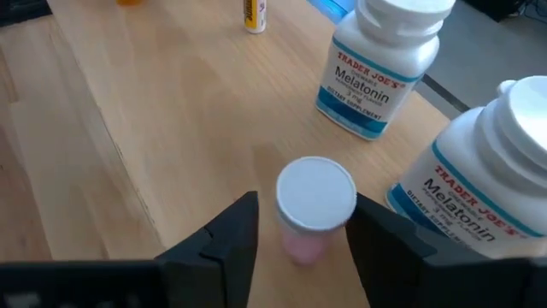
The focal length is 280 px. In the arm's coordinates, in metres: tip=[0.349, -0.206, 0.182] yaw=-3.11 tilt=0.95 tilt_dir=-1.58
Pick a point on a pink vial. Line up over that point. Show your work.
Pink vial: pixel (316, 205)
Where the gripper would land: (305, 200)
Offset right in the image ≈ 0.001 m
Offset up in the image ≈ -0.010 m
Image right, in the arm's axes = (cos(yaw), sin(yaw)) = (cos(-3.11), sin(-3.11)) = (-1.000, -0.032)
Image up, in the arm's axes = (-sin(yaw), cos(yaw)) = (0.032, -1.000)
Move = offset right · image right + offset up · image up = 0.001 · (-1.000, -0.032) + (-0.010) · (0.032, -1.000) = (-0.001, 0.010) m
Target = tip + move = (0.349, -0.206) + (-0.001, 0.010) = (0.348, -0.196) m
Distance to move = √((-0.001)² + 0.010²) = 0.010 m
Lined up already (within 0.02 m)? 0.010 < 0.02, so yes
